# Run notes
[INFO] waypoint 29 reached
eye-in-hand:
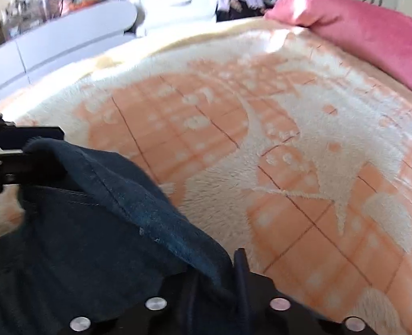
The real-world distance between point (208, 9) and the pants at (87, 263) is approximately 154.9 cm.
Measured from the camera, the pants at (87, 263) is 13.9 cm away.
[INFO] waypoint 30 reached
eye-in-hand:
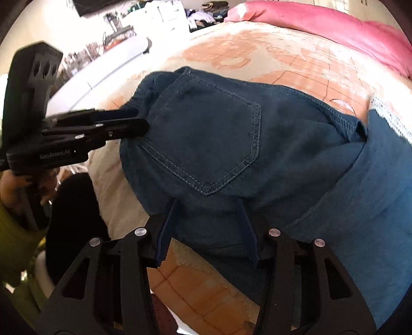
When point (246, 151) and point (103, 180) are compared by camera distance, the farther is point (103, 180).
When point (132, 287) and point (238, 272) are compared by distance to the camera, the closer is point (132, 287).
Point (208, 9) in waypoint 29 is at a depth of 128.6 cm.
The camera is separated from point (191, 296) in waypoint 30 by 8.4 cm.
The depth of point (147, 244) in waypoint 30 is 6.6 cm.
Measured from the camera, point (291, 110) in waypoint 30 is 12.6 cm away.
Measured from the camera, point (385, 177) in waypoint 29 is 19.7 cm away.
